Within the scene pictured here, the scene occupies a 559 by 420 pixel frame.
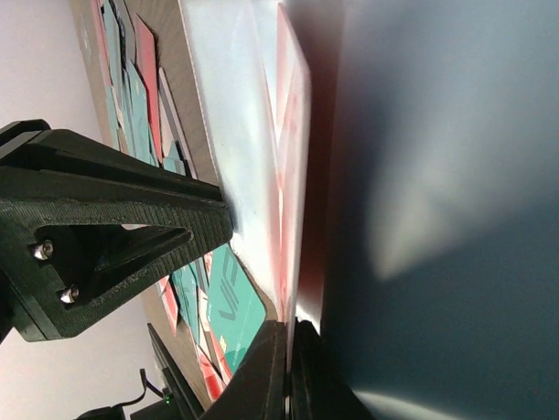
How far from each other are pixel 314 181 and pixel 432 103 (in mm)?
39

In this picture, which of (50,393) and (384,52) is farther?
(50,393)

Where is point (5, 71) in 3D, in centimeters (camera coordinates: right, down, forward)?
(-50.2, -25.3, 65.3)

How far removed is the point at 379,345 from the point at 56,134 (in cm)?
13.9

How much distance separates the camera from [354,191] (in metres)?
0.08

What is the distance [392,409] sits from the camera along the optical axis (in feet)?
0.29

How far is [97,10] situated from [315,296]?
401mm

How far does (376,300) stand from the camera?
0.274ft

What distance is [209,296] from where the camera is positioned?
0.22 m

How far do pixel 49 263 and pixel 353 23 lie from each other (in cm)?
11.9

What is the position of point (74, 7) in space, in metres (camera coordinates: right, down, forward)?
(-0.339, -0.335, 0.589)

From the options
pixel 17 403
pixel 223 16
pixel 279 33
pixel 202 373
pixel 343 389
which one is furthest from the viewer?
pixel 17 403

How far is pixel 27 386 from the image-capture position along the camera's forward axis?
668 mm

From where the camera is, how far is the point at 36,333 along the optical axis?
0.438 feet

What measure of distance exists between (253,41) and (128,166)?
0.229 feet

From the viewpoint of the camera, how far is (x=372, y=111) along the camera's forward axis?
7.2cm

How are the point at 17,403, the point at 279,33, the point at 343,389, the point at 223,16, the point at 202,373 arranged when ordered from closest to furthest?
the point at 343,389
the point at 279,33
the point at 223,16
the point at 202,373
the point at 17,403

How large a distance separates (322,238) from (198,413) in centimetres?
39.1

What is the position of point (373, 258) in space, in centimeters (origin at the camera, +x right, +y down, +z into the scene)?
(2.2, 1.1, 8.1)

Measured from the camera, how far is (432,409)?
76 mm

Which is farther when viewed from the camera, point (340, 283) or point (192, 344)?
point (192, 344)

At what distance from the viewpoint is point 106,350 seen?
73.1 cm

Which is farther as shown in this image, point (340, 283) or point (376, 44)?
point (340, 283)
